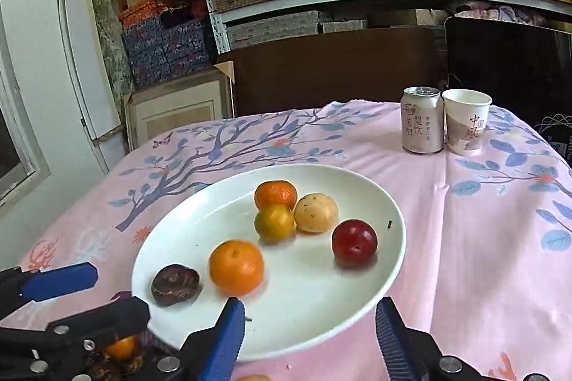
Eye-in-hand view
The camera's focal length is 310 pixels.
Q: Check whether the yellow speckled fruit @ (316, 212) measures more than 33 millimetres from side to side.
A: Yep.
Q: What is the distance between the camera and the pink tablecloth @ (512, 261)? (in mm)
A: 228 millimetres.
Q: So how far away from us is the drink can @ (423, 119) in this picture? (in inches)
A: 15.6 inches.
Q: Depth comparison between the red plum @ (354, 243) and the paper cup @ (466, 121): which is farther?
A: The paper cup.
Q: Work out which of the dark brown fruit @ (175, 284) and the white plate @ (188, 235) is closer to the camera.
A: The dark brown fruit.
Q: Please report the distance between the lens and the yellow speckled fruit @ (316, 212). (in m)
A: 0.295 metres.
